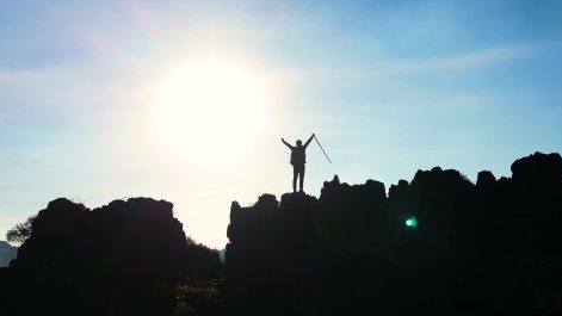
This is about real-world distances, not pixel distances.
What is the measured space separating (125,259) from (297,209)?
1266 cm

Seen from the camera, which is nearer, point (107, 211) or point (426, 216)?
point (426, 216)

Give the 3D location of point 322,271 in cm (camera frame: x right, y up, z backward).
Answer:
(270, -730, -3884)

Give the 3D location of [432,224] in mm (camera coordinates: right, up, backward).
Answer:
(9317, -4109, -36770)

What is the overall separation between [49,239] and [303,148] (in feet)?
67.9

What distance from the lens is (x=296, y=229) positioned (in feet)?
135

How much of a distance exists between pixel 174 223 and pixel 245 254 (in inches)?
246

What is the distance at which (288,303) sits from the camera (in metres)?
39.7

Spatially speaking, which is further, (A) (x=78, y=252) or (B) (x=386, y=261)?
(A) (x=78, y=252)

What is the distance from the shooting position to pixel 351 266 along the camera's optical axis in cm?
3832

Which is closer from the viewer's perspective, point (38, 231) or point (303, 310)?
point (303, 310)

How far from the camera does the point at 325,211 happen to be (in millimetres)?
40183

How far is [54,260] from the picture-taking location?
44.6 metres

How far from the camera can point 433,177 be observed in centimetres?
3772

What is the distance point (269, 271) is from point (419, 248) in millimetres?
10722

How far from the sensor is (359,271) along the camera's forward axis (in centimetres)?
3792

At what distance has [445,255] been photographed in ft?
118

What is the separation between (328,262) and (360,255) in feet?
7.09

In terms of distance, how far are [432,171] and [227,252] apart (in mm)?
16010

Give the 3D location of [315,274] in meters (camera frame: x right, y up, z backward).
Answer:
(2.24, -7.53, -38.83)

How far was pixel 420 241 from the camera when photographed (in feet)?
121
